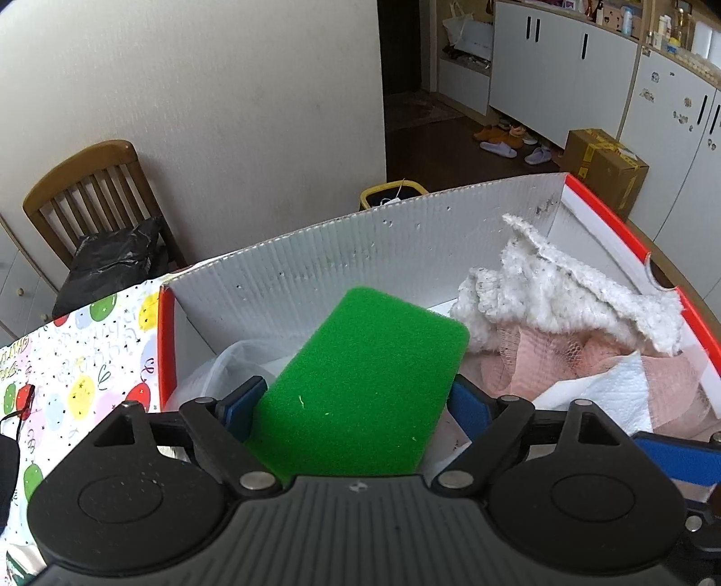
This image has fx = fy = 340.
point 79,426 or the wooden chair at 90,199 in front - Point 79,426
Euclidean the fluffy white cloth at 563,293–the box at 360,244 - 5 inches
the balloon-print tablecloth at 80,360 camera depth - 10 inches
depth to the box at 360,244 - 8 inches
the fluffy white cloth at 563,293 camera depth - 6 inches
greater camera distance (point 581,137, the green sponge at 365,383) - Point 581,137
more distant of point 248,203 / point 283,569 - Point 248,203
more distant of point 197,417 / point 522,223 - Point 522,223
